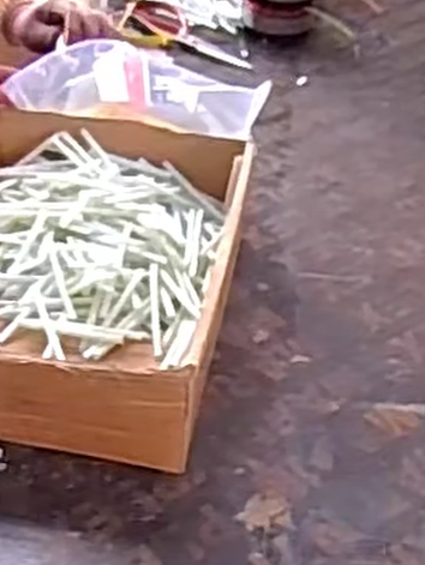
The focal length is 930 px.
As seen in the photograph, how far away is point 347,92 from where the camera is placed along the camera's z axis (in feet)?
3.58

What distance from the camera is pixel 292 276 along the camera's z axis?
795 mm

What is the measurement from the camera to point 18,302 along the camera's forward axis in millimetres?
708

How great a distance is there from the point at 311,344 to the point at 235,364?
0.217 feet

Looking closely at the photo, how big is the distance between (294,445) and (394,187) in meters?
0.37

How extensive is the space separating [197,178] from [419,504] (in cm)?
35.5

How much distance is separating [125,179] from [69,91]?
0.454 feet

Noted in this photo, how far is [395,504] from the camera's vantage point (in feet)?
1.98

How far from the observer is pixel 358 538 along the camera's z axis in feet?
1.91

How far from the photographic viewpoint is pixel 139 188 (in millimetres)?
790

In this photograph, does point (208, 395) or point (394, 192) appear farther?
point (394, 192)

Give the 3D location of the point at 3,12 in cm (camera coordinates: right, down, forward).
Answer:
(-24.8, -31.6, 112.1)

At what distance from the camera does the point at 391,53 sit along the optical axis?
118.3cm

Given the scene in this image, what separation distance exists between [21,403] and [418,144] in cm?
57.9

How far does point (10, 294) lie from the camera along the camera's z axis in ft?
2.37

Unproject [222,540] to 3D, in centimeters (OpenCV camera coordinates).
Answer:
(0.7, 16.0, 56.7)

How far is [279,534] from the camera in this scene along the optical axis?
574 mm

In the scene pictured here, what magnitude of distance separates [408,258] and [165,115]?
0.27 meters

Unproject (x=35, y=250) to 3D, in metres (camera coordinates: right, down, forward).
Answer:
(-0.141, -0.025, 0.738)
